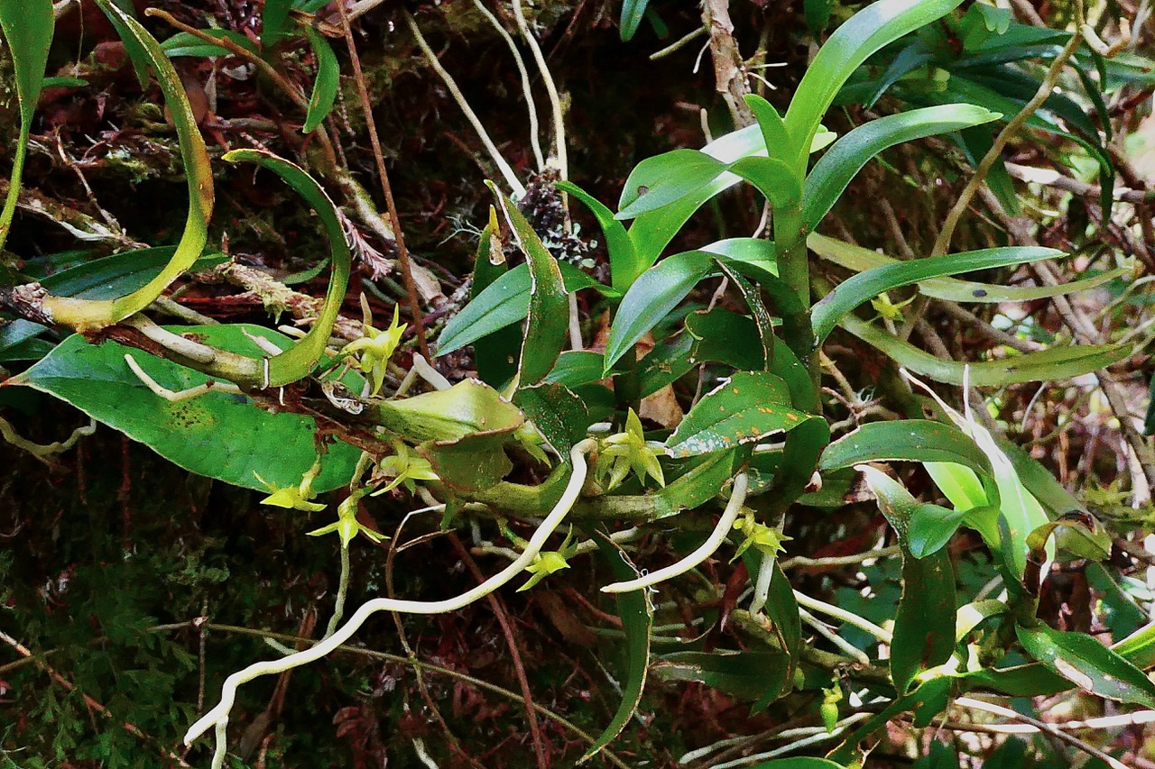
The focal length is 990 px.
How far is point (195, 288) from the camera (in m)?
0.311
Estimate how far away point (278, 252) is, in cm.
35.4
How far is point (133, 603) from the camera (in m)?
0.325
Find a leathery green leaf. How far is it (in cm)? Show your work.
Position in the image: (198, 419)
Opposite edges: (41, 361), (350, 468)
Apparent size = √((350 - 41)² + (468 - 361)²) = 327 px
Actual size ≈ 8.4 cm
Distance from the camera = focal length · actual size / apparent size = 990 · 8.4 / 327 = 25.4 cm
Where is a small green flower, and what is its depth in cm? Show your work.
Position in the image: (375, 346)
Opposite edges: (370, 394), (394, 305)
Apparent size = √((394 - 370)² + (394 - 305)²) = 92 px
Actual size ≈ 2.1 cm
Distance from the camera = focal length · actual size / apparent size = 990 · 2.1 / 92 = 22.6 cm
